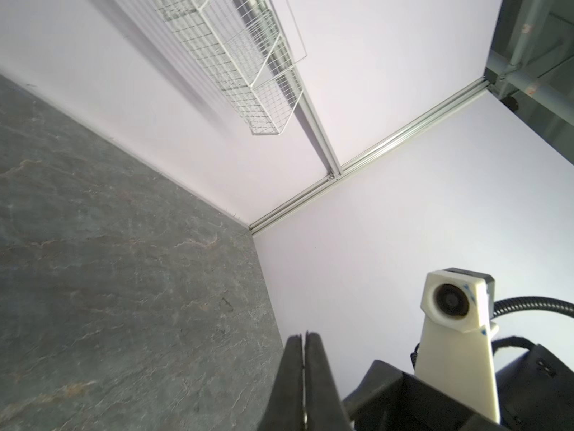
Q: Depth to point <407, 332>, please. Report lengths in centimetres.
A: 63.4
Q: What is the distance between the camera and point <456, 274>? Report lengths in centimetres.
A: 16.0
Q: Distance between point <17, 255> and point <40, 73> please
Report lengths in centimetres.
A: 30.4
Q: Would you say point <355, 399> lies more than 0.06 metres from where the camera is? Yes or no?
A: Yes
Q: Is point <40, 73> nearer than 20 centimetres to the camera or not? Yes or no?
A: No
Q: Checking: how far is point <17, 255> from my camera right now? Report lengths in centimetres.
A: 29.2
